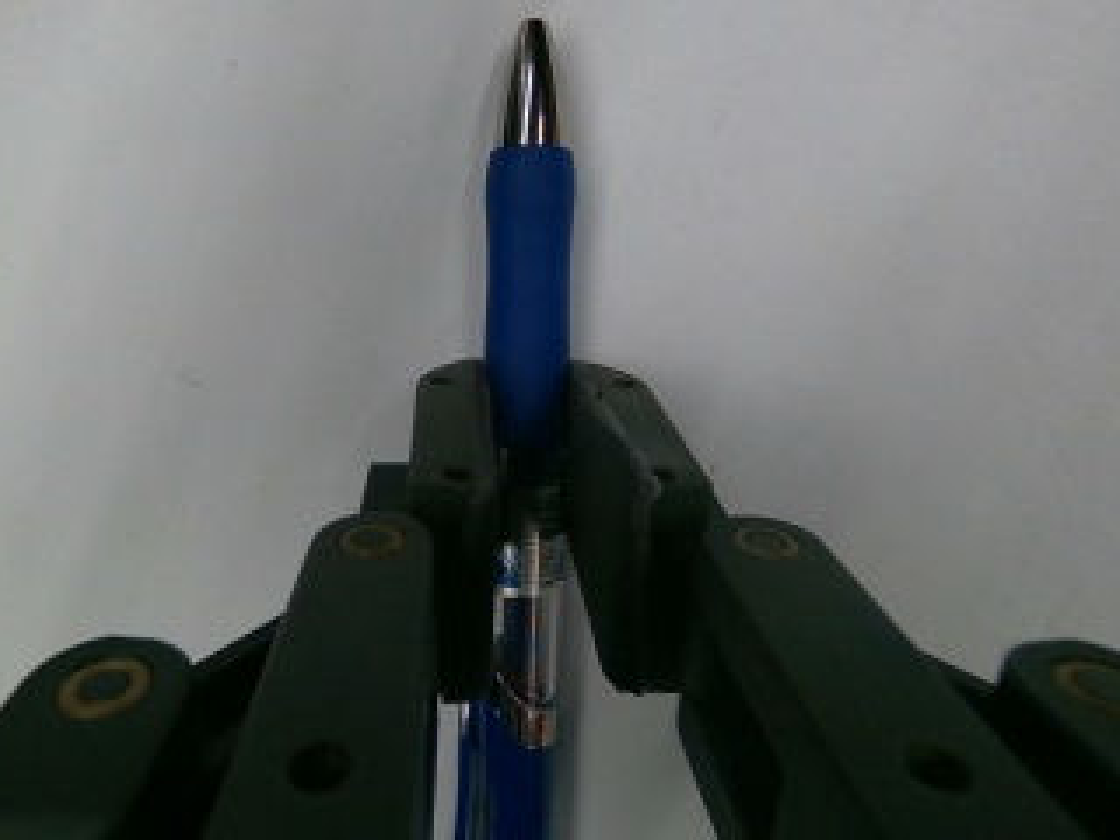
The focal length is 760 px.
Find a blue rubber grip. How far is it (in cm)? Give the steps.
Location: (530, 173)
Opposite edges: (530, 148), (530, 449)
Apparent size = 449 - 148 = 301 px
True size ≈ 3.5 cm
Depth = focal length × true size / apparent size = 760 × 3.5 / 301 = 8.8 cm
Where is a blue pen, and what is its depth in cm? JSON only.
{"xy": [509, 726], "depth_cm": 9.7}
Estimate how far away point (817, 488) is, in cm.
10.7
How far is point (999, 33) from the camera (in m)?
0.09
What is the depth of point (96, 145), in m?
0.11
